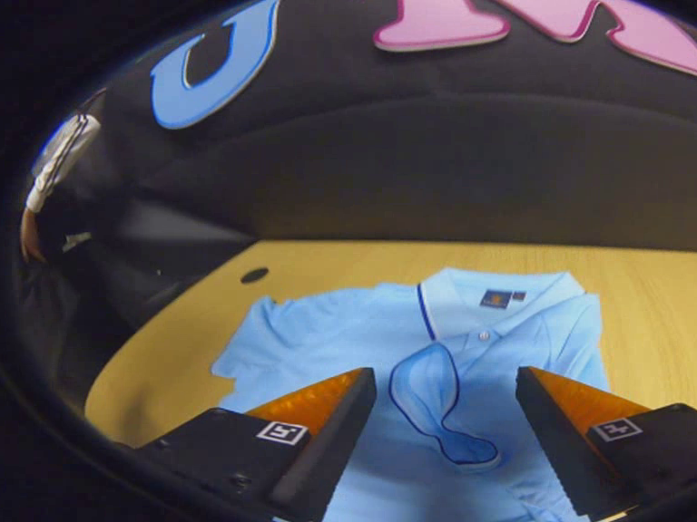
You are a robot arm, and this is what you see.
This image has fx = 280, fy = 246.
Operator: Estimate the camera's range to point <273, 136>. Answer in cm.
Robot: Roughly 33.5 centimeters.
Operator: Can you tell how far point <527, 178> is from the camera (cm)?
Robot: It's roughly 24.9 centimeters from the lens.
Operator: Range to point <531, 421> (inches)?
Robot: Depth: 3.4 inches.
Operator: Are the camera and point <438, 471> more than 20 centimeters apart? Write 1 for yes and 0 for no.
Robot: 0
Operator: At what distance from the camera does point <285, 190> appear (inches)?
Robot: 17.0 inches from the camera.
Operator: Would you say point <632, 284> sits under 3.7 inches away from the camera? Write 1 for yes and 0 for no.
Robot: 0
